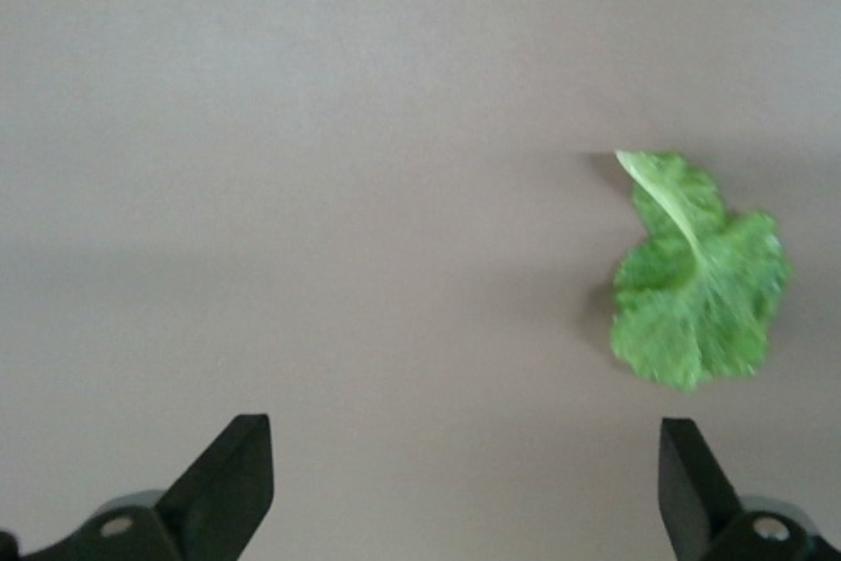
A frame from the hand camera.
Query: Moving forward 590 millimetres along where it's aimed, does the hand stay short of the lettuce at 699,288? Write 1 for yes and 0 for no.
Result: 0
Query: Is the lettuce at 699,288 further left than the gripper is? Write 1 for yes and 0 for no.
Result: 0
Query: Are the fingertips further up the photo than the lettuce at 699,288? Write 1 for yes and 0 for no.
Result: 0
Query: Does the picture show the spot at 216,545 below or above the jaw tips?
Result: below
